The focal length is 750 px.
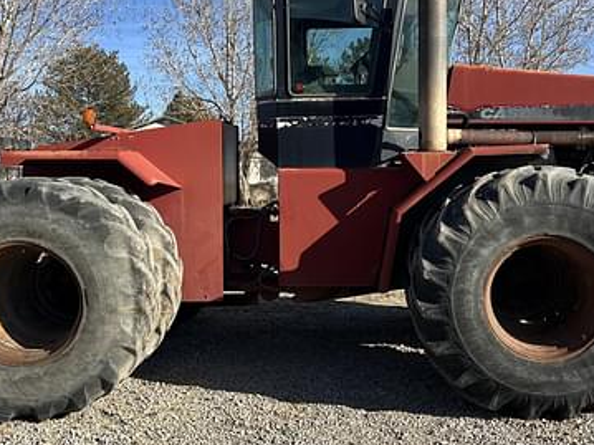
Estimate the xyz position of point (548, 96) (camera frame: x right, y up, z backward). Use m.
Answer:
(1.67, 0.83, -4.88)

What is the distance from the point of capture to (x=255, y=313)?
7.05m

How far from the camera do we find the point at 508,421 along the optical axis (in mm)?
3990

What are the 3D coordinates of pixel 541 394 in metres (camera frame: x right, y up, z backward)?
(1.31, -0.92, -3.97)

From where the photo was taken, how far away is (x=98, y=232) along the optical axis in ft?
13.7

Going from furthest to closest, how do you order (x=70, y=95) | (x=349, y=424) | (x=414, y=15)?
(x=70, y=95) > (x=414, y=15) > (x=349, y=424)

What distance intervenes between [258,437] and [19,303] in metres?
1.88

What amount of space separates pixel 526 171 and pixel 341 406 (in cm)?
170

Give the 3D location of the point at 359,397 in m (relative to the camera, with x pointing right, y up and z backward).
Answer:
(0.37, -1.03, -4.42)

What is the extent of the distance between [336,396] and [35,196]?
2.07 metres

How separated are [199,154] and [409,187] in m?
1.36

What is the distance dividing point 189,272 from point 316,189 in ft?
3.19

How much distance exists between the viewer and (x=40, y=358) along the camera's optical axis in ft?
14.0

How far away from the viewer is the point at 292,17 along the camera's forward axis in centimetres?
487

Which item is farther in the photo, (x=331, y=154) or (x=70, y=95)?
(x=70, y=95)

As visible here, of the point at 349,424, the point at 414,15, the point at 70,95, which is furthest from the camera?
the point at 70,95

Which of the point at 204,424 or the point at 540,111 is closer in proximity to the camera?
the point at 204,424

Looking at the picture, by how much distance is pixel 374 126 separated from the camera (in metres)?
4.86

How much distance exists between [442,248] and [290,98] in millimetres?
1553

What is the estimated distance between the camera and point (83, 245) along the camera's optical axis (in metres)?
4.17

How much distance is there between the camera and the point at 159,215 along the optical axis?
4725 millimetres

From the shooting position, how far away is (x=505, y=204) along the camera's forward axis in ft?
13.3

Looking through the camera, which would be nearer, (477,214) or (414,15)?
(477,214)
